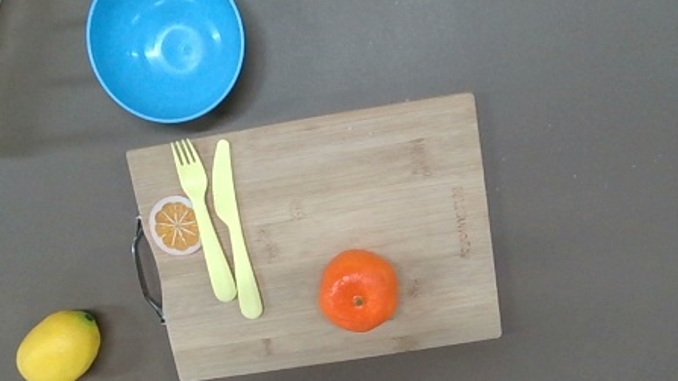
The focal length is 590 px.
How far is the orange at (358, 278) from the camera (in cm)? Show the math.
Physical size ≈ 7.4 cm
Endpoints: (358, 249), (358, 331)
Size in pixels = 331 − 249 = 82 px
Depth = focal length × physical size / size in pixels = 590 × 7.4 / 82 = 53.2 cm
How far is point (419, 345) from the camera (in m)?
0.577
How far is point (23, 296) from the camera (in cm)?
59.5
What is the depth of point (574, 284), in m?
0.573
